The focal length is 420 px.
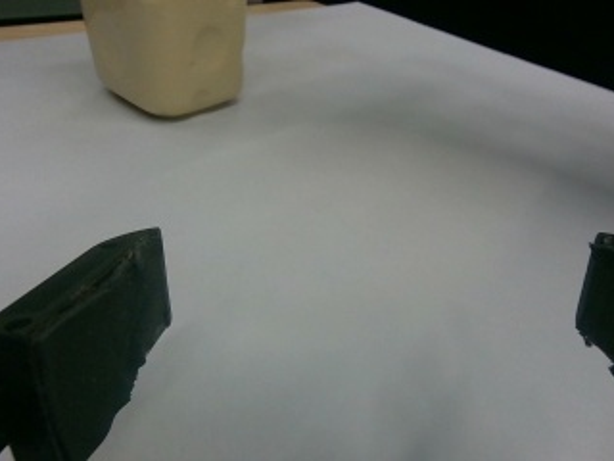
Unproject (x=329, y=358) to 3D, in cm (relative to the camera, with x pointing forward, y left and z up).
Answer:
(16.4, -0.9, -5.0)

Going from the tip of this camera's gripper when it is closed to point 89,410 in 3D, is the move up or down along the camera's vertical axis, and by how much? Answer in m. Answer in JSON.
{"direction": "down", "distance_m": 0.020}

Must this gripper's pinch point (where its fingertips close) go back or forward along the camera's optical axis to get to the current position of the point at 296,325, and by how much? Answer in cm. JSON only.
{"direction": "forward", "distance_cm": 6.2}

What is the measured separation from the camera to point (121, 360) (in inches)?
2.98

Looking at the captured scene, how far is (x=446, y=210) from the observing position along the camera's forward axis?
25.1 cm

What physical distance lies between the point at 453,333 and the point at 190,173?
16.8cm

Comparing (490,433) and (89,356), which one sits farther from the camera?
(490,433)

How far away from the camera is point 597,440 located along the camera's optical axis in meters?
0.15

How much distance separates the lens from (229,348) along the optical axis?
16.3 centimetres

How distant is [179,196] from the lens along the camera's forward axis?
0.756ft

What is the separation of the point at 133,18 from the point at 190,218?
0.405 ft

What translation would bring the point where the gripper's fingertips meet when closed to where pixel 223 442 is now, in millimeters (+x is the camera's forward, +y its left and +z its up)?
(24, 44, -61)

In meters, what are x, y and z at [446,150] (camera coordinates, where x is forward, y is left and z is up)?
(0.309, -0.105, 0.060)

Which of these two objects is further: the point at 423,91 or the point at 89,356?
the point at 423,91

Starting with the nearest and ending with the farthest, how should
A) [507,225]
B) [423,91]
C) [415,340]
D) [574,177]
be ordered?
[415,340]
[507,225]
[574,177]
[423,91]

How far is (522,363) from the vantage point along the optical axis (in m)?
0.17

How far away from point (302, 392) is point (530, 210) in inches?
7.80

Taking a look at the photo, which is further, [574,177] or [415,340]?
[574,177]

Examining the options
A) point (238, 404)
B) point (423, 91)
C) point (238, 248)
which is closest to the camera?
point (238, 404)

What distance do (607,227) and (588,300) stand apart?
225 mm

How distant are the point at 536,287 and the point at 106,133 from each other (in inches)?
10.59

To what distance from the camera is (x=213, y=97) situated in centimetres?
30.0

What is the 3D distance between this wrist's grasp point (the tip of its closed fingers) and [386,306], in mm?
82

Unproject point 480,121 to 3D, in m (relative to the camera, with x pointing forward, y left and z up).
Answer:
(0.359, -0.154, 0.096)

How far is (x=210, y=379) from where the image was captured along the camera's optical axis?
0.15 metres

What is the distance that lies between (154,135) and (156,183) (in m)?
0.05

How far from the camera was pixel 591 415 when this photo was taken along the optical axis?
157 millimetres
